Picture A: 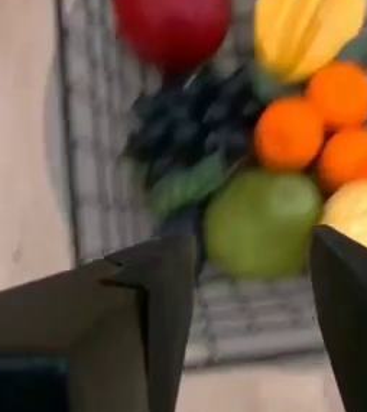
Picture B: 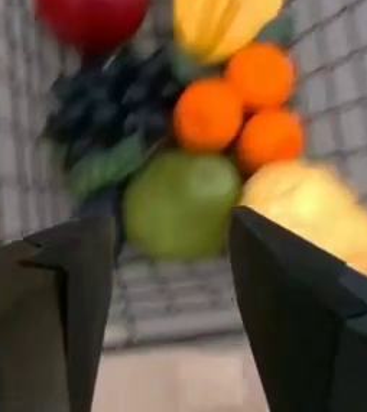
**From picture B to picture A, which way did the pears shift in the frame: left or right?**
Right.

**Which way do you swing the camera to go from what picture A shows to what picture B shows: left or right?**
Right.

